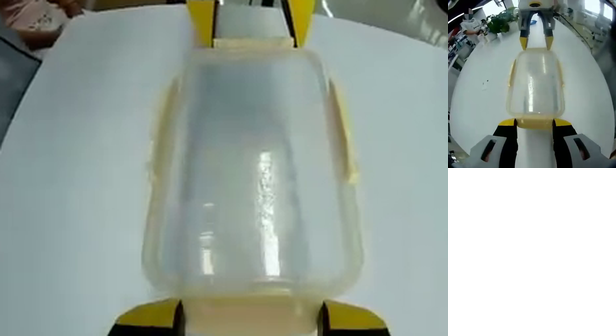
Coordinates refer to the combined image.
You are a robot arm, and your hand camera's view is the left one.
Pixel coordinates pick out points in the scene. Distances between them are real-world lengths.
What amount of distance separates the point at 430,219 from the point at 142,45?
1.507ft

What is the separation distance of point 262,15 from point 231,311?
18.89 inches

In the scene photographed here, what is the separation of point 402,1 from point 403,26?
2.575 feet

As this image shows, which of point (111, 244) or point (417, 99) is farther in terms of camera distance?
point (417, 99)

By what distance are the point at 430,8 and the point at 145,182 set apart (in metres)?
3.88

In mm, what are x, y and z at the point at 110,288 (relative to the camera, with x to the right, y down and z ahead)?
(-104, 106, 217)

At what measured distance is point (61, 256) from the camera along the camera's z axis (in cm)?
22.7

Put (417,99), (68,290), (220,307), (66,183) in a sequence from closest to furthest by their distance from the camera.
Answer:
(220,307) → (68,290) → (66,183) → (417,99)

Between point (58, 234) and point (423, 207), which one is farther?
point (423, 207)

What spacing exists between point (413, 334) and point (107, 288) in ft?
0.99

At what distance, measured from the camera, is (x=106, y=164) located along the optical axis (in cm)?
27.8

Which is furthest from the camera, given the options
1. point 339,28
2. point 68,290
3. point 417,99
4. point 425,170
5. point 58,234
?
point 339,28

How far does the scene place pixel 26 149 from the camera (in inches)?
11.08

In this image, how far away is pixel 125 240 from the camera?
24.1 centimetres

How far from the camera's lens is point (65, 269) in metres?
0.22

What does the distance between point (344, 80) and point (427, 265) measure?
276 mm

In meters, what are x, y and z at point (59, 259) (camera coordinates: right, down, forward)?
(-0.160, 0.088, 0.225)

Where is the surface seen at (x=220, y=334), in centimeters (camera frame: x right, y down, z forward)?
(-0.3, 7.3, 10.8)

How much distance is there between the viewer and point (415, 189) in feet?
0.92

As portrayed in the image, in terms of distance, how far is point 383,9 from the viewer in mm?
1998

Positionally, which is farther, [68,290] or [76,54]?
[76,54]

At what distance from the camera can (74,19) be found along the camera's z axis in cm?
42.7

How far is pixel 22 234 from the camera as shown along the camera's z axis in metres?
0.23
